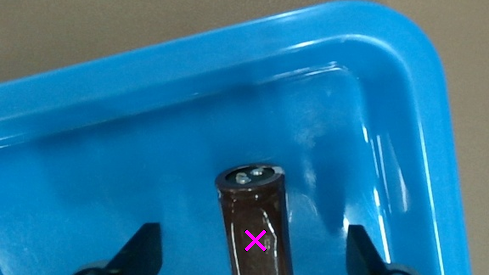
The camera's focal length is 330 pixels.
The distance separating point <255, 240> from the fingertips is 3.4 cm.
